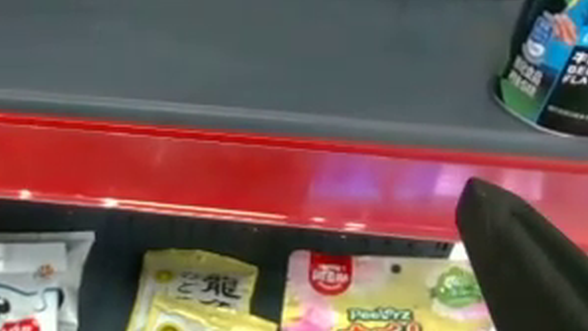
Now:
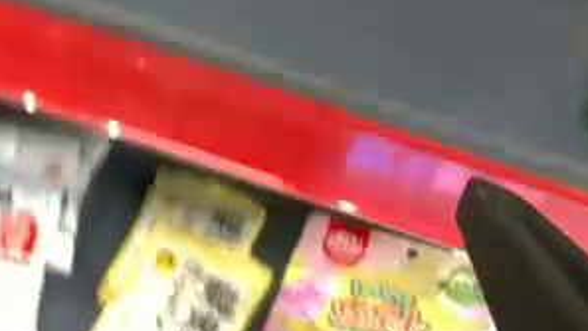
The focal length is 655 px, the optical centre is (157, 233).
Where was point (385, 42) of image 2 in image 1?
[296, 70]
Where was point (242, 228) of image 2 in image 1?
[237, 290]
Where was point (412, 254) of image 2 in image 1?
[396, 269]
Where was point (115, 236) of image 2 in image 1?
[117, 325]
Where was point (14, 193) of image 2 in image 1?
[11, 302]
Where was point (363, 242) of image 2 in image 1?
[347, 269]
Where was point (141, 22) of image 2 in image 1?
[74, 98]
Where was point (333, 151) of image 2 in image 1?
[270, 171]
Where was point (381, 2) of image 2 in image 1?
[287, 39]
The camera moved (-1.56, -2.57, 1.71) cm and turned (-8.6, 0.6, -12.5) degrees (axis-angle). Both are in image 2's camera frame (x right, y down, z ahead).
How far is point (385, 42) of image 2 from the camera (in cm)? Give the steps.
In image 1: (296, 70)
Lens distortion: small
With the camera's turn undone = (296, 70) rotated by (8.6, -0.6, 12.5) degrees = (340, -2)
Shift in x = 340 − 385 = -45 px
Pixels from centre = 340 − 157 = 183 px
Depth = (focal length × move right − pixels from centre × move ahead) ÷ shift = (655 × (-1.56) − 183 × 1.71) ÷ (-45) = (-1021.8 − 312.93) ÷ (-45) = -1334.73 ÷ (-45) = 29.7 cm
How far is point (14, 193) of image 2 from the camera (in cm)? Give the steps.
In image 1: (11, 302)
Lens distortion: small
With the camera's turn undone = (11, 302) rotated by (8.6, -0.6, 12.5) degrees = (3, 170)
Shift in y = 170 − 193 = -23 px
Pixels from centre = 170 − 233 = -63 px
Depth = (focal length × move down − pixels from centre × move ahead) ÷ shift = (655 × (-2.57) − (-63) × 1.71) ÷ (-23) = (-1683.35 − (-107.73)) ÷ (-23) = -1575.62 ÷ (-23) = 68.5 cm
